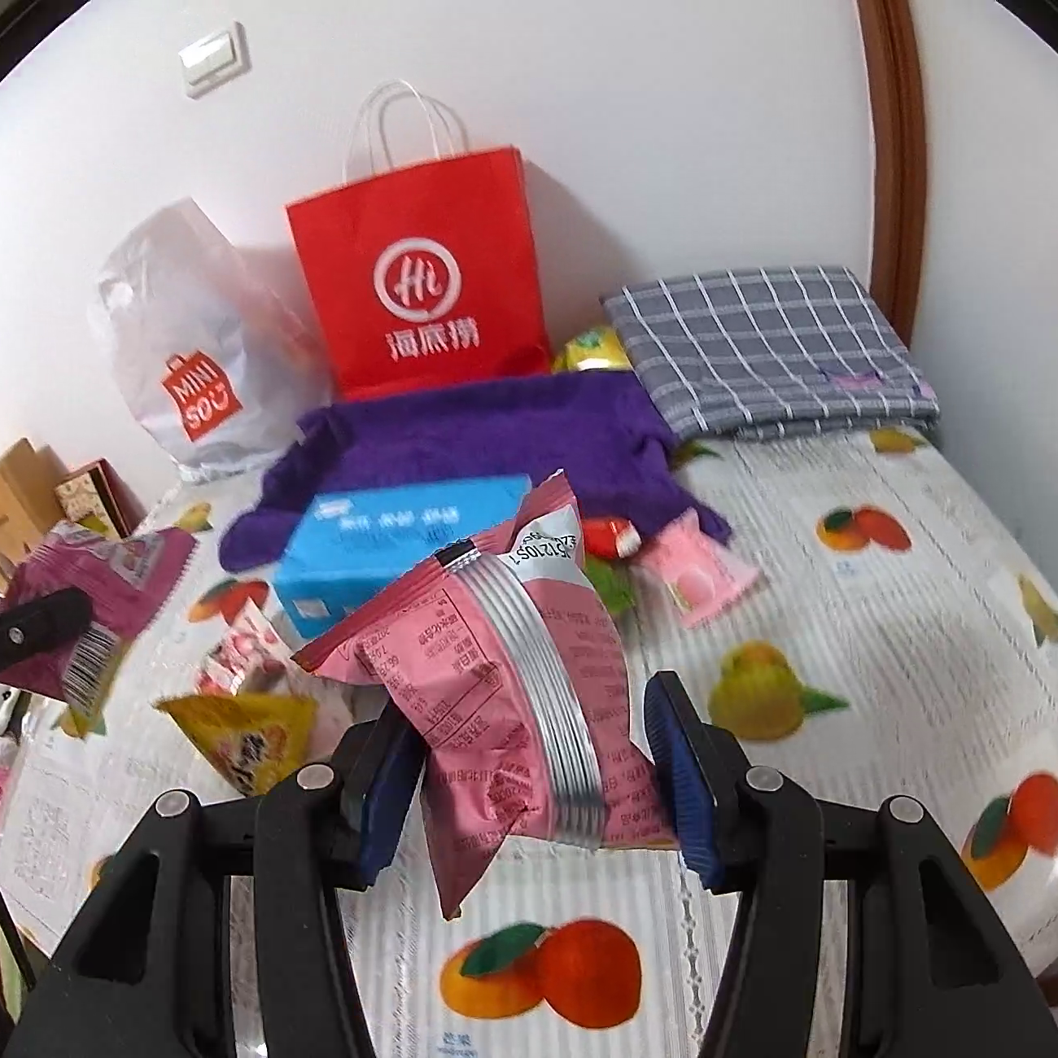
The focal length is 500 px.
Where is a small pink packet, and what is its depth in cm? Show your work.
Location: (697, 574)
Opposite edges: (658, 535), (729, 606)
Span in the image = √((729 - 658)² + (606 - 535)²) = 100 px
Actual span ≈ 6.2 cm
Depth = focal length · actual span / span in the image = 500 · 6.2 / 100 = 31.0 cm
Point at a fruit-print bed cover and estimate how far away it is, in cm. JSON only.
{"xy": [897, 651], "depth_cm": 23.8}
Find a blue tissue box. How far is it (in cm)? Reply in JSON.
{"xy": [400, 545], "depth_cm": 27.4}
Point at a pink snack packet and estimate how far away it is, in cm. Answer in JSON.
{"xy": [514, 700], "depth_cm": 8.7}
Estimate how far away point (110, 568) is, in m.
0.15
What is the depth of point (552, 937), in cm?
16.5
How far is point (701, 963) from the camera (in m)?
0.15
